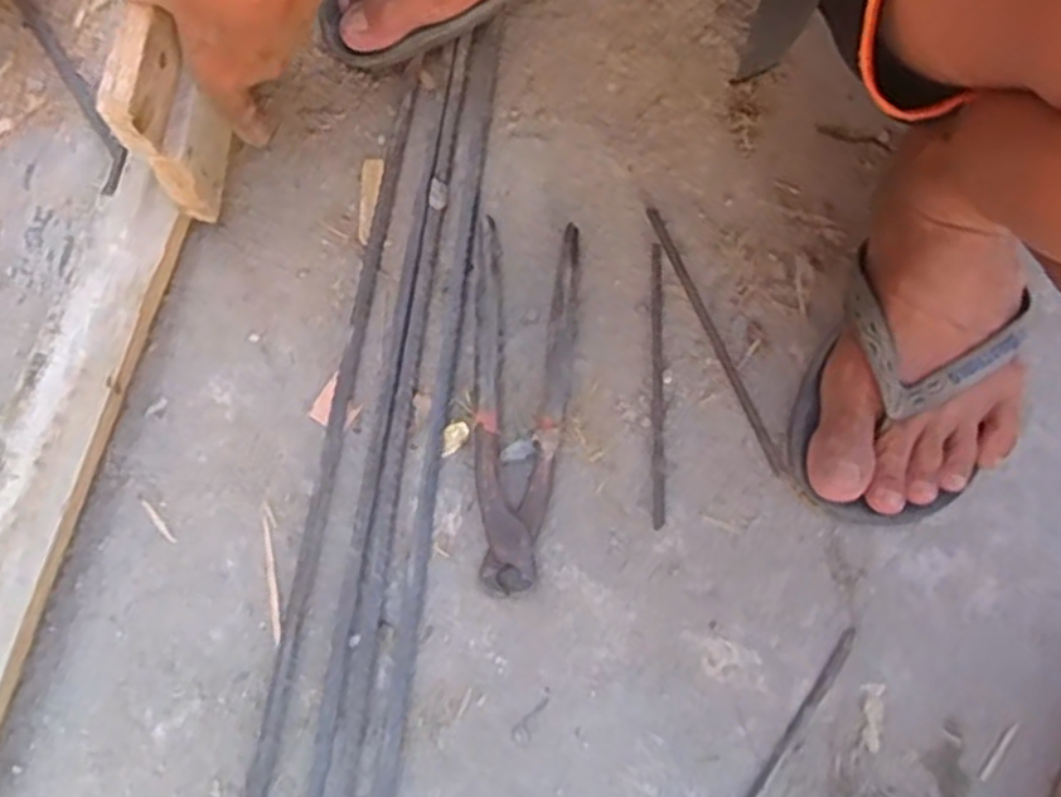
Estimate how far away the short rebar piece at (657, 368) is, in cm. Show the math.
Edges: (657, 244), (657, 530)
Actual size across the view ~ 16.6 cm
Size in the image = 530 - 244 = 286 px
Focal length ~ 860 px
Distance from the camera = focal length * actual size / size in the image = 860 * 16.6 / 286 = 49.9 cm
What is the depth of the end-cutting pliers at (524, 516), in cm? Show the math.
Edges: (498, 240), (481, 581)
Actual size across the view ~ 19.2 cm
Size in the image = sqrt((498 - 481)**2 + (581 - 240)**2) = 341 px
Distance from the camera = focal length * actual size / size in the image = 860 * 19.2 / 341 = 48.4 cm
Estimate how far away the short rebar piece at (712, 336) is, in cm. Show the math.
Edges: (648, 206), (783, 475)
Actual size across the view ~ 17.9 cm
Size in the image = sqrt((783 - 648)**2 + (475 - 206)**2) = 301 px
Distance from the camera = focal length * actual size / size in the image = 860 * 17.9 / 301 = 51.1 cm
